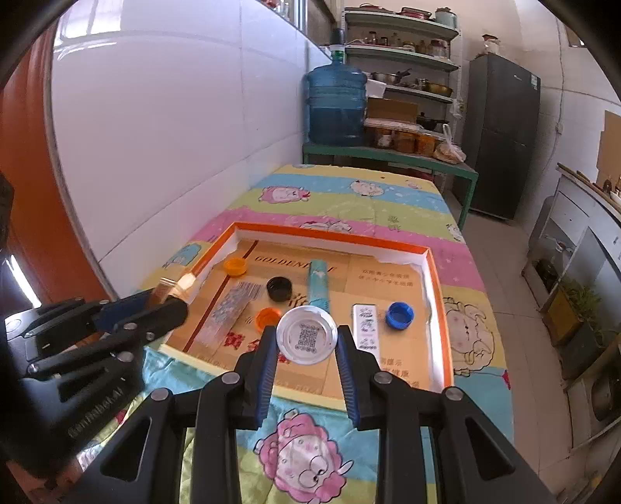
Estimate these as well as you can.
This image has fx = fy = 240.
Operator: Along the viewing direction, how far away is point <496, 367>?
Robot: Approximately 19.4 cm.
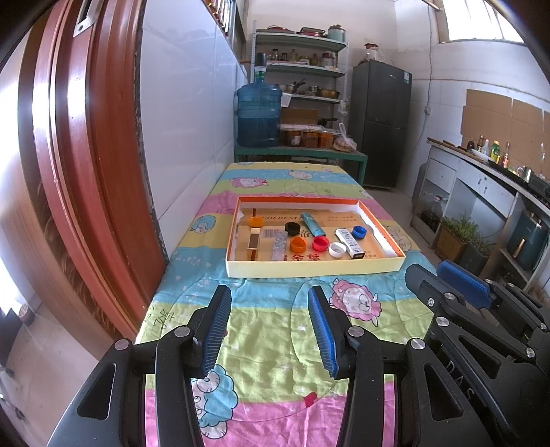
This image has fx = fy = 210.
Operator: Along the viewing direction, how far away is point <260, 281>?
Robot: Approximately 31.4 cm.
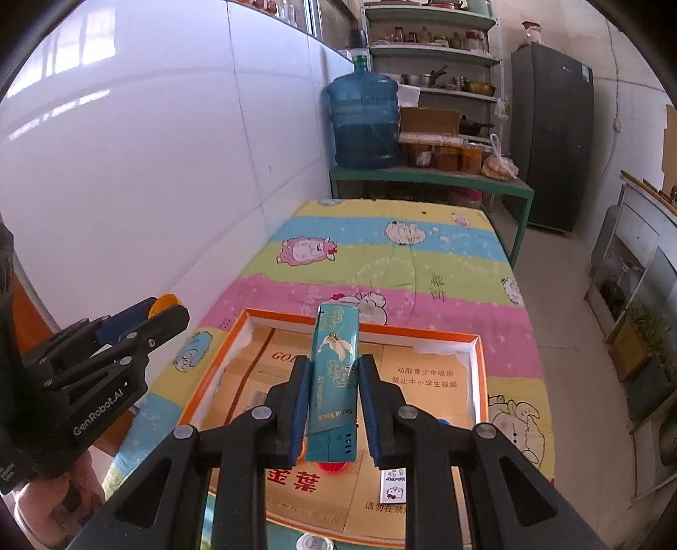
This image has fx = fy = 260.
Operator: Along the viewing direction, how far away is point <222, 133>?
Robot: Approximately 36.1 cm.
